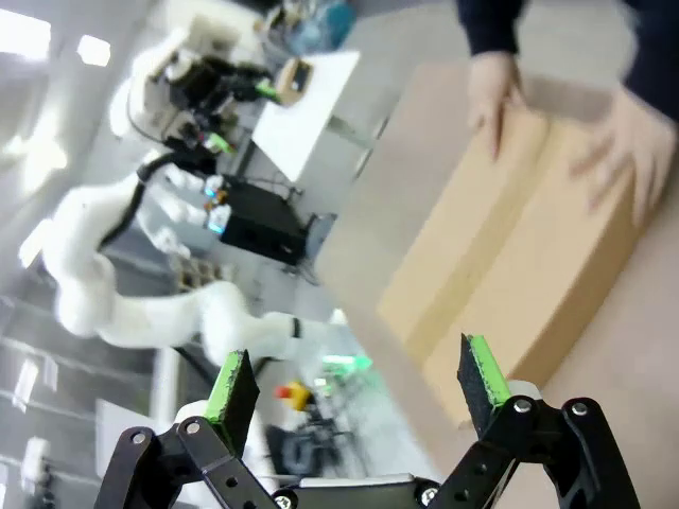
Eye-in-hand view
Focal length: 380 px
How far into the scene is the spot at pixel (33, 146), counting from the camera? (in inches) Return JSON. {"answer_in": 101.6}
How far into the scene is the box at (520, 255), counting from the camera? (in inches) Return JSON. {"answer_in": 15.9}
How far into the scene is the spot at pixel (442, 444), counting from the camera? (in inches) Return JSON. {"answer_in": 20.7}
How far into the scene is the spot at pixel (35, 157), counting from the camera? (in inches) Return JSON. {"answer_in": 105.9}
How far into the scene is the spot at pixel (166, 463), counting from the camera? (in inches) Return JSON. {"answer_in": 4.1}
How far into the scene is the spot at pixel (384, 152), counting from the camera? (in inches) Return JSON. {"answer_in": 35.8}
